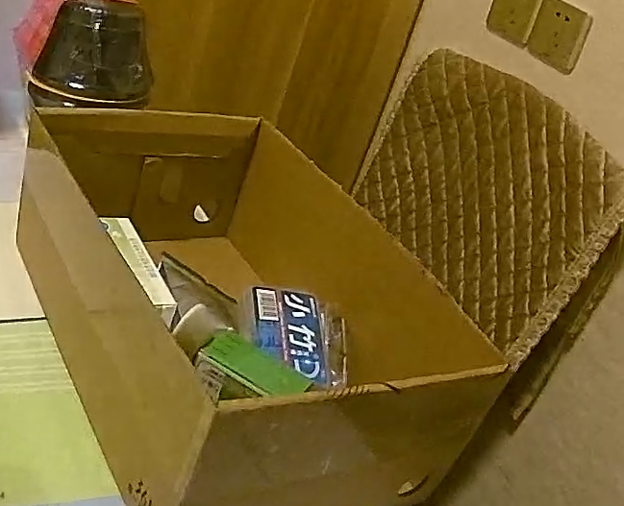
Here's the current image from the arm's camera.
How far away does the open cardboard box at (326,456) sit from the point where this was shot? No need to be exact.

roughly 37 centimetres

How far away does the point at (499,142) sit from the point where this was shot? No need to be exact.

roughly 93 centimetres

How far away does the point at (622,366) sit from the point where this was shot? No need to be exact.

roughly 84 centimetres

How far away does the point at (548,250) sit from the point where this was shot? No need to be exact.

roughly 85 centimetres

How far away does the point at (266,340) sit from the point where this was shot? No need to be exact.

roughly 47 centimetres

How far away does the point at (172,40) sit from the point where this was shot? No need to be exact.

roughly 92 centimetres

